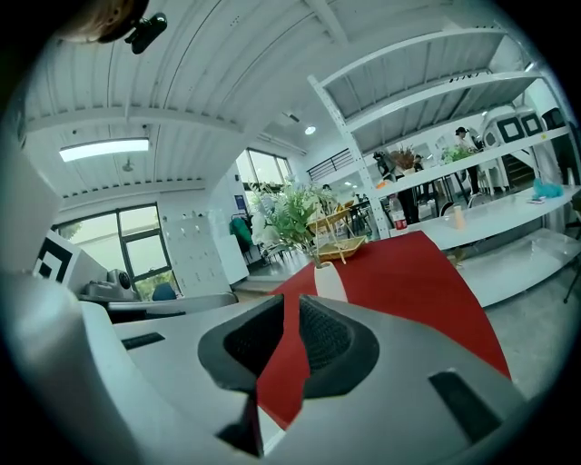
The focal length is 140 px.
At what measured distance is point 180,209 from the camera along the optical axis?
8.424ft

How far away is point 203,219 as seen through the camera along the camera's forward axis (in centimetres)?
254.0

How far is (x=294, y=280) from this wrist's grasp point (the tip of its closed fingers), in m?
0.51

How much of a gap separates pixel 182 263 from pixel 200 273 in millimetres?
388

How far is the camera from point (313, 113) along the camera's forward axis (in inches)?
167.50

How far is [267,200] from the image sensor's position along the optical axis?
9.73 inches

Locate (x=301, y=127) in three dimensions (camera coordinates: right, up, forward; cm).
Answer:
(45.1, 437.8, 502.9)

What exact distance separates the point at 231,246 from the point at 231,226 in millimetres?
643

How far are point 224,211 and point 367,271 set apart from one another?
3.61 m

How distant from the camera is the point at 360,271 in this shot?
0.43 metres

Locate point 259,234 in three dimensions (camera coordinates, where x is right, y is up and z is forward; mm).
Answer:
(-65, -9, 271)

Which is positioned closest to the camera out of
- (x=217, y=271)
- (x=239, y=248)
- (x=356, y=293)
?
(x=356, y=293)

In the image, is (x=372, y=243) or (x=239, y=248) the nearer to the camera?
(x=372, y=243)

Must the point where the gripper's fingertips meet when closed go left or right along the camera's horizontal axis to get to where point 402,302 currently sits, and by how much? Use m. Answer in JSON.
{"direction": "right", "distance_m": 0.234}

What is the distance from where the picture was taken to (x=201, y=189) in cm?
299.5

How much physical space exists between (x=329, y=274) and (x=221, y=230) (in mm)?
3376

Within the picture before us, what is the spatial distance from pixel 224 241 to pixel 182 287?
1230 millimetres

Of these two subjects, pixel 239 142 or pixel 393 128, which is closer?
pixel 393 128

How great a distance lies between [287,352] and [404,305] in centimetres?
24.4

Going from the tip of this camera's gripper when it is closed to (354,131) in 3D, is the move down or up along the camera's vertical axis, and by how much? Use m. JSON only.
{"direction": "up", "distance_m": 0.638}

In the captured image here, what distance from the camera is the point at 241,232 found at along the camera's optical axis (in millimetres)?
3229

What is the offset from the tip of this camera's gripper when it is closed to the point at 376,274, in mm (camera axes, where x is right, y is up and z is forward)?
(267, -83, 262)

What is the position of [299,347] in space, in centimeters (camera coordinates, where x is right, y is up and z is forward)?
(1.5, -21.9, 21.0)

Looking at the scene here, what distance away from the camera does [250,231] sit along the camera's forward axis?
340.1 cm

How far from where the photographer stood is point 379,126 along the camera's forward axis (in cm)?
67.1

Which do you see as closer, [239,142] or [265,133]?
[239,142]

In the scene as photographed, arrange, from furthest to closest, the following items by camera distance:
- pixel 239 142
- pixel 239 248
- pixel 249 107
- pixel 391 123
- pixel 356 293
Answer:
1. pixel 239 248
2. pixel 239 142
3. pixel 249 107
4. pixel 391 123
5. pixel 356 293
